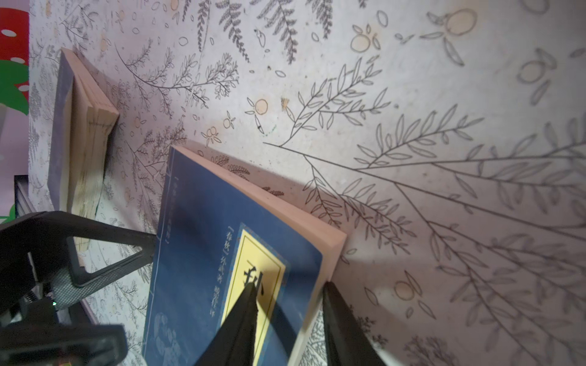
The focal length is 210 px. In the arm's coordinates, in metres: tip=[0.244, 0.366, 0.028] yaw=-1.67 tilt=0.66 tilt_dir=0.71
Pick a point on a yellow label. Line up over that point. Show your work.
Yellow label: pixel (257, 264)
Going straight down, the gripper lands at: (290, 296)
Offset right in the picture ≈ -0.014 m
Offset up in the picture ≈ 0.013 m
Picture right, in the arm's axes = (cos(yaw), sin(yaw)) = (cos(-1.67), sin(-1.67)) = (-0.099, -0.995)
Picture up, in the arm's axes = (-sin(yaw), cos(yaw)) = (0.995, -0.099)
Move = offset right * picture right + offset up * picture up = -0.014 * (-0.099, -0.995) + 0.013 * (0.995, -0.099) = (0.014, 0.013) m
Goal = tip + move = (0.244, 0.366) + (0.014, 0.013) = (0.258, 0.379) m
Distance to move = sqrt(0.014^2 + 0.013^2) = 0.019 m
Already lined up (within 0.02 m)? 0.019 < 0.02, so yes
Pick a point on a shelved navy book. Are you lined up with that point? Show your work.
Shelved navy book: pixel (235, 237)
Going straight down, the gripper lands at: (290, 296)
Offset right in the picture ≈ -0.029 m
Offset up in the picture ≈ 0.023 m
Picture right, in the arm's axes = (cos(yaw), sin(yaw)) = (cos(-1.67), sin(-1.67)) = (-0.099, -0.995)
Picture up, in the arm's axes = (-sin(yaw), cos(yaw)) = (0.995, -0.099)
Move = offset right * picture right + offset up * picture up = -0.029 * (-0.099, -0.995) + 0.023 * (0.995, -0.099) = (0.026, 0.027) m
Goal = tip + move = (0.244, 0.366) + (0.026, 0.027) = (0.270, 0.393) m
Distance to move = sqrt(0.026^2 + 0.027^2) = 0.037 m
Lined up (within 0.02 m)? 0.037 >= 0.02, so no
